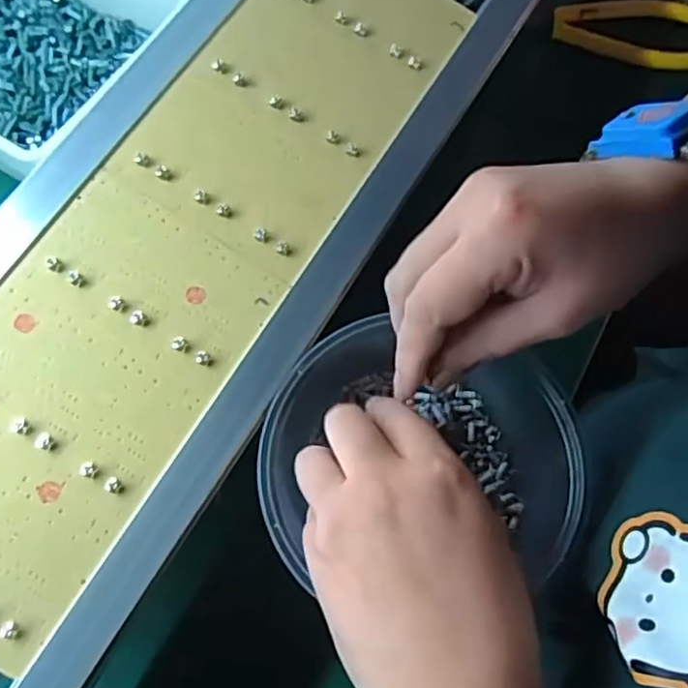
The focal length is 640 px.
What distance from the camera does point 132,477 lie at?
270 mm

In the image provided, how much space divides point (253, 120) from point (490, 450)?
0.21m

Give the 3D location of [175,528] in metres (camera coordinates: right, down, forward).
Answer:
(-0.072, 0.079, 0.265)

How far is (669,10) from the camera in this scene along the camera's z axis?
1.609 feet

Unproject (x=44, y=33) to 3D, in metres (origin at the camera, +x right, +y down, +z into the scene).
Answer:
(-0.199, -0.204, 0.433)

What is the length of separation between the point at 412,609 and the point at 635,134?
204 millimetres

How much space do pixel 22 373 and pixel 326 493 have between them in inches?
5.68

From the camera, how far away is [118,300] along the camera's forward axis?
29.1cm

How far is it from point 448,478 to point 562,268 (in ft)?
0.29

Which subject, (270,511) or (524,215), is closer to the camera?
(524,215)

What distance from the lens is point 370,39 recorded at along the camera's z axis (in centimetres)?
36.9

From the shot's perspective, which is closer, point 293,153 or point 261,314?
point 261,314

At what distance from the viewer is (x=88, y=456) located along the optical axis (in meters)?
0.27

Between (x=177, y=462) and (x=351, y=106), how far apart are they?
0.679ft

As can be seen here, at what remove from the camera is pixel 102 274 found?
11.64 inches

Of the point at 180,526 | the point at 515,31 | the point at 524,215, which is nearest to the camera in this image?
the point at 524,215

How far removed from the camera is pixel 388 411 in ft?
0.92

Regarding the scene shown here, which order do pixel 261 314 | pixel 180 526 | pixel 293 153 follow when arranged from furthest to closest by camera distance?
pixel 293 153 > pixel 261 314 > pixel 180 526

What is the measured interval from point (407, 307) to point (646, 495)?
114 mm

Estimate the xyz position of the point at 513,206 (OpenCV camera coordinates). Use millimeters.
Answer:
(58, -47, 231)

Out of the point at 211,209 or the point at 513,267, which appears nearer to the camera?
the point at 513,267

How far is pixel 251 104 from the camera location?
0.34 metres

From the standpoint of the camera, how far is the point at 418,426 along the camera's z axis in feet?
0.86
